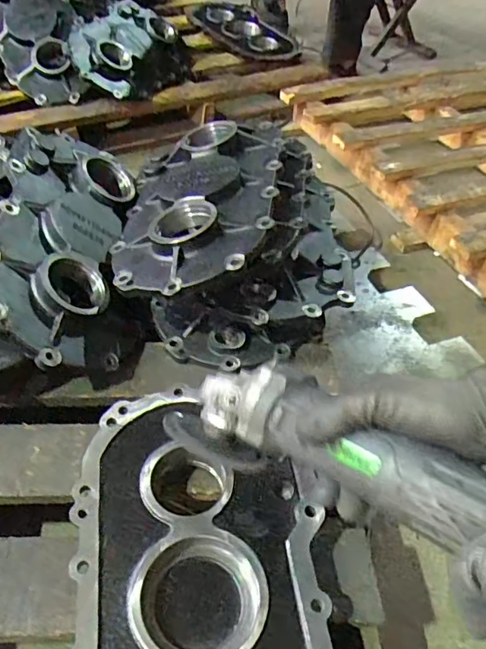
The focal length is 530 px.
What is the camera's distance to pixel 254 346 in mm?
665

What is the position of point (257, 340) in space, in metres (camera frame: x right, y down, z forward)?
(0.018, 0.021, 0.667)

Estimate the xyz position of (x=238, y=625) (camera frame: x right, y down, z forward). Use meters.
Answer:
(-0.004, 0.255, 0.444)

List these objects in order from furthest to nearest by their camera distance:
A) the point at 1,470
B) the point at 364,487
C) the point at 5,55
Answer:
the point at 5,55 > the point at 1,470 > the point at 364,487

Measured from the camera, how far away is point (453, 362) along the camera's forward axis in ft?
2.887

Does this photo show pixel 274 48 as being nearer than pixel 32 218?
No

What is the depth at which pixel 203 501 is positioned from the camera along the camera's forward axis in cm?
55.5

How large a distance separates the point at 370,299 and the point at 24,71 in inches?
34.57

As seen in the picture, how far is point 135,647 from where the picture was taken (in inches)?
16.42

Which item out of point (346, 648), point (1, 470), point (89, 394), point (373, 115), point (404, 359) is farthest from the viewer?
point (373, 115)

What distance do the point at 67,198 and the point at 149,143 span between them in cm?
68.9

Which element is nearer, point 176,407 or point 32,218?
point 176,407

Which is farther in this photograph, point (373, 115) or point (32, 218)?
point (373, 115)

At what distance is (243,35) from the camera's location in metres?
1.436

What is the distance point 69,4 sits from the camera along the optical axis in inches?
47.64

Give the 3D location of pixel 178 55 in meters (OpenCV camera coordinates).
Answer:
(-0.159, -0.662, 1.325)

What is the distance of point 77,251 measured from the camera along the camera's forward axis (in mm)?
641

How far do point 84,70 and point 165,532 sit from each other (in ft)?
3.302

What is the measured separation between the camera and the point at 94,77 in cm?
112.7

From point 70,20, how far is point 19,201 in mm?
739

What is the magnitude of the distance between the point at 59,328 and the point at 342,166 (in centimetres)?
91.1

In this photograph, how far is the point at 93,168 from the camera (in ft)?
2.485

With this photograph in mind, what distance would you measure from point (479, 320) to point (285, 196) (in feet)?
1.524
